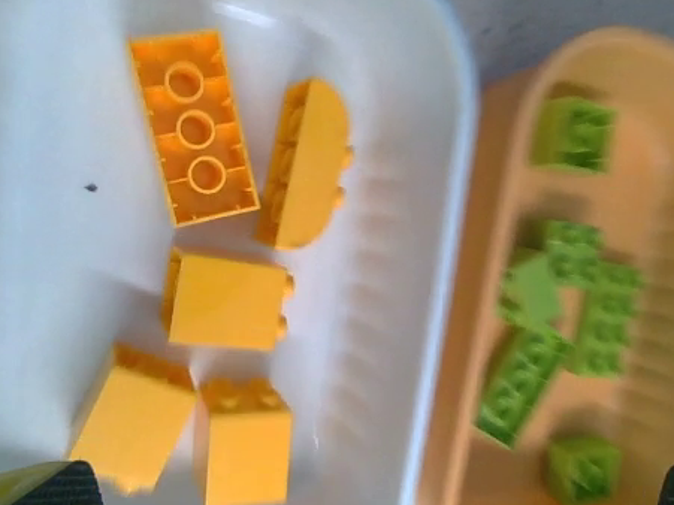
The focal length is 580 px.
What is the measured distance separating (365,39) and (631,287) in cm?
19.6

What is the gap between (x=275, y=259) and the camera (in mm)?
246

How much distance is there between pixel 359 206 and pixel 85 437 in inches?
5.40

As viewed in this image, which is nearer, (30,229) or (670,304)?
(30,229)

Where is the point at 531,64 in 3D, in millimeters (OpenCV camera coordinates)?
(96, -93, 286)

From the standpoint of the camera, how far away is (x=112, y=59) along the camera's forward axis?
0.215 metres

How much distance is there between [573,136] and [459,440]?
5.97 inches

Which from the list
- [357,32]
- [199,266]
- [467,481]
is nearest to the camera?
[199,266]

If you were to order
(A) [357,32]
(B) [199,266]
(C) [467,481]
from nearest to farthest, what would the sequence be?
(B) [199,266] → (A) [357,32] → (C) [467,481]

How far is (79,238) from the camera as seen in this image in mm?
219

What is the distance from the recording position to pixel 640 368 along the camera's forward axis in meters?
0.305

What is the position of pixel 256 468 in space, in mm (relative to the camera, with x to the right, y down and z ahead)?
(-31, 83, 222)

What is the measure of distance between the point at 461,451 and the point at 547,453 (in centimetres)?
12.5

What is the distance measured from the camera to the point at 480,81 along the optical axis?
277mm

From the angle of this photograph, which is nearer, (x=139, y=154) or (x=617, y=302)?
(x=139, y=154)

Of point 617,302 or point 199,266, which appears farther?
point 617,302

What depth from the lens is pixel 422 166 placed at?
21.8cm

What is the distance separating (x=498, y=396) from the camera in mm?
285

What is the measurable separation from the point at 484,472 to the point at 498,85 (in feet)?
0.644

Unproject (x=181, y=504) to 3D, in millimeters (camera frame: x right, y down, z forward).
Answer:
(-66, 107, 244)

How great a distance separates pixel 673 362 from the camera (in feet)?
0.951

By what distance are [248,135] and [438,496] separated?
0.161 m

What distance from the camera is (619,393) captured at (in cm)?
31.5
